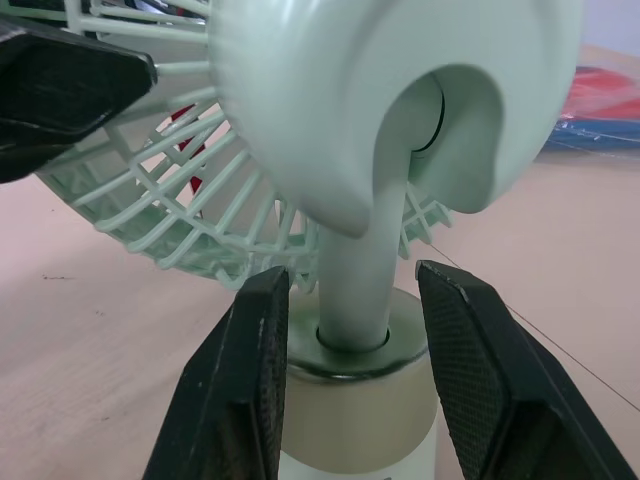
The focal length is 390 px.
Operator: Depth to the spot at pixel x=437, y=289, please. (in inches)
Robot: 3 inches
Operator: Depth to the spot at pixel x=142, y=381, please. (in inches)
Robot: 9 inches
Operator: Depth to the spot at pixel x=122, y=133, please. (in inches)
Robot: 3 inches
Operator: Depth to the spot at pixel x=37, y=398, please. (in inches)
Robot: 9 inches
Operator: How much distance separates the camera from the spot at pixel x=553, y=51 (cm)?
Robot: 6 centimetres
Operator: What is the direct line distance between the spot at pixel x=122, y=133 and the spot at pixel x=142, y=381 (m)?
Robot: 0.18 metres
